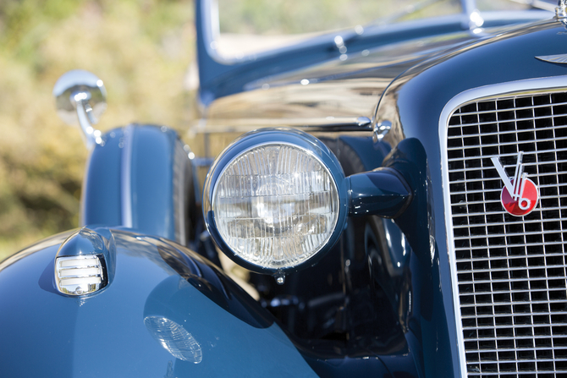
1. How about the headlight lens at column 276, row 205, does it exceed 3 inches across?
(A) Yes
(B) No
(A)
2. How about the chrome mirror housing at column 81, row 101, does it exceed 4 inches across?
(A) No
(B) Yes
(B)
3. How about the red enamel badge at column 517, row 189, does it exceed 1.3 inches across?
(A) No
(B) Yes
(B)
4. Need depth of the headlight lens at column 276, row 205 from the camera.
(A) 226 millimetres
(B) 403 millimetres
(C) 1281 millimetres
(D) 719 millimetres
(C)
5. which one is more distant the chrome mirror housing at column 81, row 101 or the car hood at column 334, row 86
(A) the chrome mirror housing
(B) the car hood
(A)
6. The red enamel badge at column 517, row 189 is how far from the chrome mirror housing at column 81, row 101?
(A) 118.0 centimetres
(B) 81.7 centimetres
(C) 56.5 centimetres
(A)
